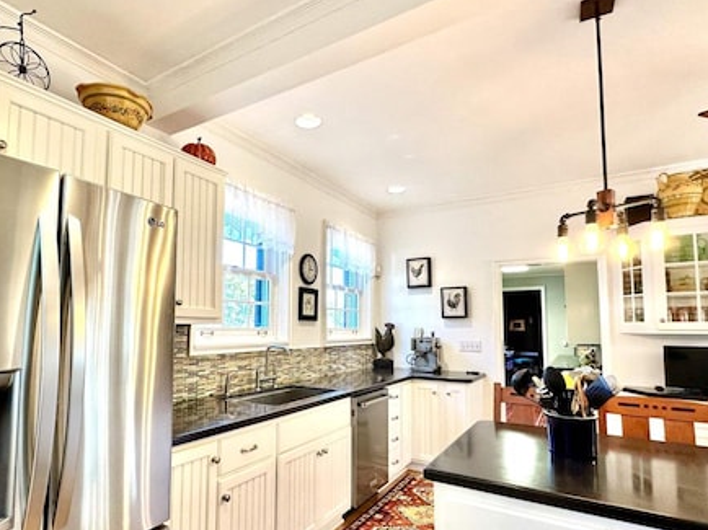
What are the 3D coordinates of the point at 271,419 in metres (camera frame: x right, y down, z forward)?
(-0.44, 0.81, 2.22)

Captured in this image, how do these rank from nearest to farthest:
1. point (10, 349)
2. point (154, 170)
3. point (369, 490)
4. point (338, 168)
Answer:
point (10, 349), point (154, 170), point (369, 490), point (338, 168)

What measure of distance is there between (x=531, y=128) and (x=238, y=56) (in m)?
2.10

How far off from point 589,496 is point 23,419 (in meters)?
1.50

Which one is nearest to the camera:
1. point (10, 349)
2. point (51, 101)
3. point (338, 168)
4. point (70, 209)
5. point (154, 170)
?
point (10, 349)

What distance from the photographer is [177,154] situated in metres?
2.15

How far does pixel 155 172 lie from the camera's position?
2.03 m

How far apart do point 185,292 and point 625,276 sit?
12.4 feet

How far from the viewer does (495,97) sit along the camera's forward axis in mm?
2837

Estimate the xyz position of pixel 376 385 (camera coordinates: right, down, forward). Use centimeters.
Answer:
(15, 96, 351)

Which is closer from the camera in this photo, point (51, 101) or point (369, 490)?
point (51, 101)

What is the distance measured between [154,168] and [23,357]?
125cm

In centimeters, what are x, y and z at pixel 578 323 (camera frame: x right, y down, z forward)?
(307, 86, 670)

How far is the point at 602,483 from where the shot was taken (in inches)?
54.9

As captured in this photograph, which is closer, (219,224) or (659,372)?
(219,224)

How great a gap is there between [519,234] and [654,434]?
2696mm

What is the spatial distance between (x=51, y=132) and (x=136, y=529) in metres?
1.45

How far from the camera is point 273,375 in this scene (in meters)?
3.28

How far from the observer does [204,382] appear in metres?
2.64

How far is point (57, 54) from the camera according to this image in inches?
77.6

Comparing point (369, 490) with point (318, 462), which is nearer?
point (318, 462)

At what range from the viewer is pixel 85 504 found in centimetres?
110

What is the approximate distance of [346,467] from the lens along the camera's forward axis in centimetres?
300
